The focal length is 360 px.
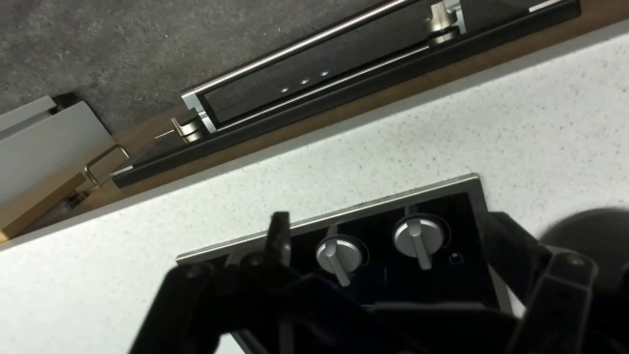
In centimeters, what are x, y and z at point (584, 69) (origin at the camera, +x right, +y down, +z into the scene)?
(18.1, -7.3, 24.4)

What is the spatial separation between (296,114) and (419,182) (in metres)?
0.20

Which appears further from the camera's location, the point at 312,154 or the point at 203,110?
the point at 203,110

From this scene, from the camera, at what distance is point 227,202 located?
338mm

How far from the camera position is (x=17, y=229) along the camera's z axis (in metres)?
0.47

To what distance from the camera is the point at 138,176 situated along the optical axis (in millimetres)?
510

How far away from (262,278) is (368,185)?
0.702ft

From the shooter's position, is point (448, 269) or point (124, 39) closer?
point (448, 269)

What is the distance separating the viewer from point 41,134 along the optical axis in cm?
113.2

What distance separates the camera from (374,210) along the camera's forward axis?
31.7cm

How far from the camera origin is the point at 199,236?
363 millimetres

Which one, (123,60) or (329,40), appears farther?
(123,60)

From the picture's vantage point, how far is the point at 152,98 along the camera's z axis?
1291 mm

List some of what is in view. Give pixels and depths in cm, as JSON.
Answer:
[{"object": "cooktop", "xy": [471, 280], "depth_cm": 34.3}]

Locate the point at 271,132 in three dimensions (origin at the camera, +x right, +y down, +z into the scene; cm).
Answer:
(-5.6, -5.7, 45.5)

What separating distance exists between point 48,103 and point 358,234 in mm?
1302

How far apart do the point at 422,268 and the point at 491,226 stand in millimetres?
172

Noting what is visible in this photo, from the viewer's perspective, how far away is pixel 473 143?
11.03 inches
